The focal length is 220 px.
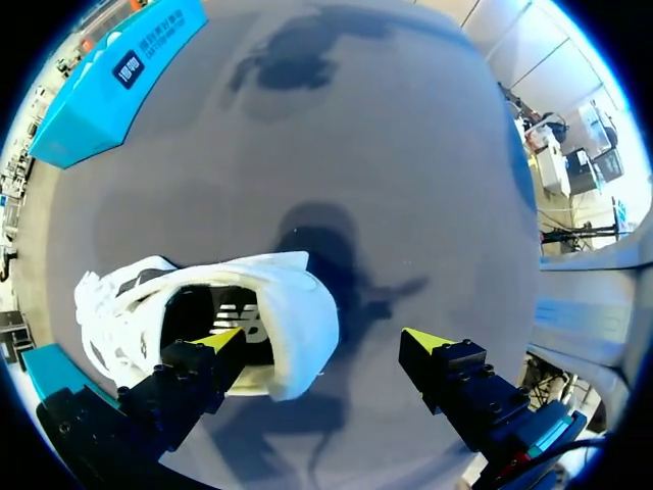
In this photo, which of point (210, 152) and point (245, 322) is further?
point (210, 152)

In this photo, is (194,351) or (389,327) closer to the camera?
(194,351)

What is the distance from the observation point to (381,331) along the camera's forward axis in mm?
186

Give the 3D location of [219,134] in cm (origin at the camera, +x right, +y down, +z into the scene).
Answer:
(-11.4, -12.6, 19.1)

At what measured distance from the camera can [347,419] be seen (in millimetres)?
177

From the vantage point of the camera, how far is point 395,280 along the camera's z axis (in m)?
0.19

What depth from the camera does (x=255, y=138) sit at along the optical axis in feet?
0.63

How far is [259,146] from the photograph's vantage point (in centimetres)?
19.2

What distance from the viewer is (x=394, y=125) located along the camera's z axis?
0.20 meters

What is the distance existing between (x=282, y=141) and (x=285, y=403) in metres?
0.26

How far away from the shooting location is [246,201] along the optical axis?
0.19 metres

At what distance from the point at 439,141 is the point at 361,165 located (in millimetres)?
110

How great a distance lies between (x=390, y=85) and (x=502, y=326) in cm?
34.2

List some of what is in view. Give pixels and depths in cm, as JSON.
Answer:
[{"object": "white shoe", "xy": [277, 307], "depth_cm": 8.0}]

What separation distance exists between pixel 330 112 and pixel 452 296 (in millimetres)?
234

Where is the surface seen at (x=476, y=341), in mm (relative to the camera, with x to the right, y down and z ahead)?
(180, 108, 191)

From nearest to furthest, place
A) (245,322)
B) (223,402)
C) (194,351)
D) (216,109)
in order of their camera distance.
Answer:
(194,351), (245,322), (223,402), (216,109)

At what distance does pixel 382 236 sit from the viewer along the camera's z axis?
192 mm
